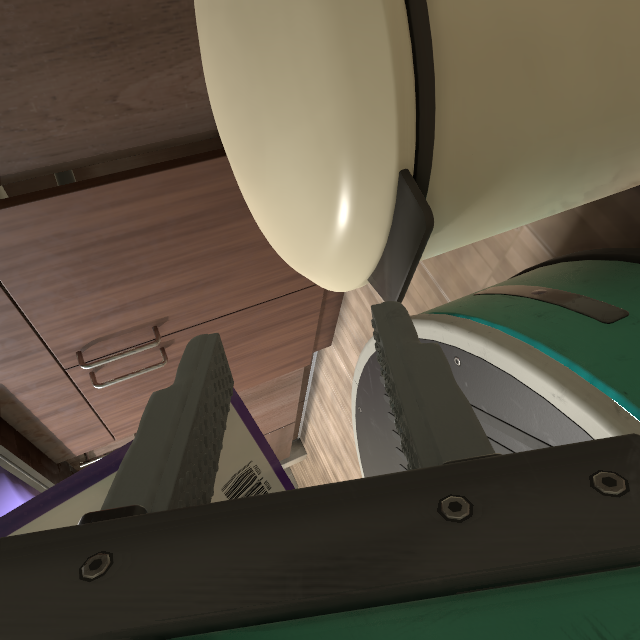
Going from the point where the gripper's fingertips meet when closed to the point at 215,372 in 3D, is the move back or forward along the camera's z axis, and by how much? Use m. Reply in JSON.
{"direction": "back", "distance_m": 0.018}

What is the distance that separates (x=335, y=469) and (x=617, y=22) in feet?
6.15

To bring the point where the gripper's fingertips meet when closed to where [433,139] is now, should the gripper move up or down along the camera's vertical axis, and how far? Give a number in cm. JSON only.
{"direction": "up", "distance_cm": 8.4}

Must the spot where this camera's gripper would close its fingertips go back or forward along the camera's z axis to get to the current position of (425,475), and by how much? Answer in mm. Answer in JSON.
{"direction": "back", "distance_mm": 90}

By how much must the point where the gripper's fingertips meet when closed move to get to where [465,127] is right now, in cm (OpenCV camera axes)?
(7.0, -9.2, 5.6)

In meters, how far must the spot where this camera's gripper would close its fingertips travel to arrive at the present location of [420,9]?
0.14

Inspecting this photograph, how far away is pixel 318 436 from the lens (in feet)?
6.69

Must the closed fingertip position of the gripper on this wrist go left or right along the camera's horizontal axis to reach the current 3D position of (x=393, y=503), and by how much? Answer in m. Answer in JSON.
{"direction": "right", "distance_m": 0.017}

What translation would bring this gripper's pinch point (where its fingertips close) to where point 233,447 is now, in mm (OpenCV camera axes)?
(-37, 56, 88)

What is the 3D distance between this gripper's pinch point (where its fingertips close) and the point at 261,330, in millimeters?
1015

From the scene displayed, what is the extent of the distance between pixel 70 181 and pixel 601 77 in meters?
1.16

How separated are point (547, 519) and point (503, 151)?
0.21 meters

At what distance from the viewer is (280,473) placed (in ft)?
0.92

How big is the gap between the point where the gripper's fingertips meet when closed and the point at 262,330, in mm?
1017

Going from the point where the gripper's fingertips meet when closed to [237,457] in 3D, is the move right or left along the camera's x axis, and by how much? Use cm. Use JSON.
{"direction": "left", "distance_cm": 3.5}

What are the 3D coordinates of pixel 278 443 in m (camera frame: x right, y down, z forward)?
(-0.170, 0.506, 2.075)

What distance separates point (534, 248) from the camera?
643mm

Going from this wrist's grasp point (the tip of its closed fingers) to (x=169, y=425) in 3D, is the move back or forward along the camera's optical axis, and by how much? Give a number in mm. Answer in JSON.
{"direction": "back", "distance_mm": 46}

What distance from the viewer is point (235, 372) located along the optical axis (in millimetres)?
1288

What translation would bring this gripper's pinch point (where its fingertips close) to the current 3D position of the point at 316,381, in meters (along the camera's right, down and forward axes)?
(-0.006, 0.210, 1.627)
